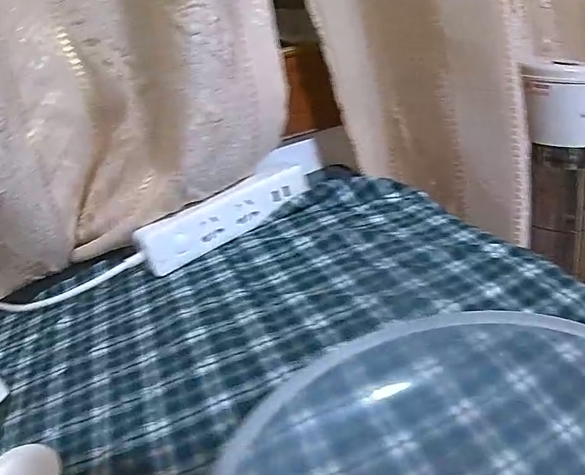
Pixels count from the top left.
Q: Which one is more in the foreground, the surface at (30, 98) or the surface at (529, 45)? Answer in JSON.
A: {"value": "surface at (30, 98)"}
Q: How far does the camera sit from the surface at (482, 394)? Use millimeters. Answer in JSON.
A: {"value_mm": 222}
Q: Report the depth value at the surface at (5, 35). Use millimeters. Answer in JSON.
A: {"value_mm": 367}
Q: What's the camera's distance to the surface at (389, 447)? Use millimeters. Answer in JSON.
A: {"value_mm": 206}
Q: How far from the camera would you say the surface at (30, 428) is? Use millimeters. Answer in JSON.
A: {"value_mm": 272}
